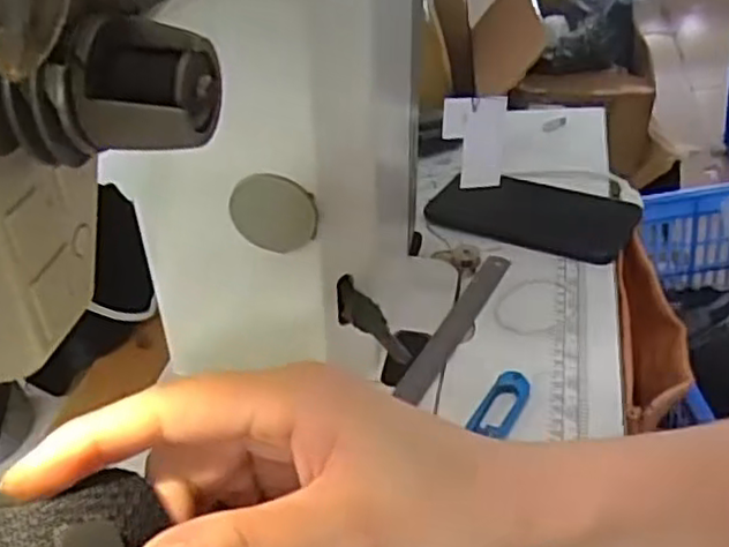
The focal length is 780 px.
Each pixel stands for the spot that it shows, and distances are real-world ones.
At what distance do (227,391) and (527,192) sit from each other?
463 mm

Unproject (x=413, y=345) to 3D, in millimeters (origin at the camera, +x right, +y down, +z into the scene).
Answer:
(33, 48, 517)

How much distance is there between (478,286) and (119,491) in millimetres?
382

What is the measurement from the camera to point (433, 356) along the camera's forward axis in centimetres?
51.0

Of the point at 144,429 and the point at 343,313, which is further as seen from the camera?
the point at 343,313

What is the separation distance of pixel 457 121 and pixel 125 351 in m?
0.268

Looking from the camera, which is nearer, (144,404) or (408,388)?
(144,404)

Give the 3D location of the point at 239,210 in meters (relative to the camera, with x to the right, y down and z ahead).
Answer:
(-0.064, -0.032, 0.407)

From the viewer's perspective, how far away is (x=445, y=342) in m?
0.521

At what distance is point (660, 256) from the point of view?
971 millimetres

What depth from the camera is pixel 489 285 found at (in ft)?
1.869

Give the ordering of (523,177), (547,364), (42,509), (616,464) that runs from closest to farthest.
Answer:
1. (42,509)
2. (616,464)
3. (547,364)
4. (523,177)

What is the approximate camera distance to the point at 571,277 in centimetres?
55.8

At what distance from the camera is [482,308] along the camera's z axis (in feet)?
1.797

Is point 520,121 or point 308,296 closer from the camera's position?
point 308,296

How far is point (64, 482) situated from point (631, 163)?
159.4 cm

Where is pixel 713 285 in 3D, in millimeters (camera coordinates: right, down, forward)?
(445, 15, 977)

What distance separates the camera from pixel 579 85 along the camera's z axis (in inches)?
63.87

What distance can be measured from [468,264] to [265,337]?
0.187m

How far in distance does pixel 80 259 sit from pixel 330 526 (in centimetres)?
10.0

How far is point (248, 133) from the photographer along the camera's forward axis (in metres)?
0.379

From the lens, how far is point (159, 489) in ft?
0.755

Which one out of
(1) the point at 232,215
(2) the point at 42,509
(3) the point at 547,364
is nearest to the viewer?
(2) the point at 42,509
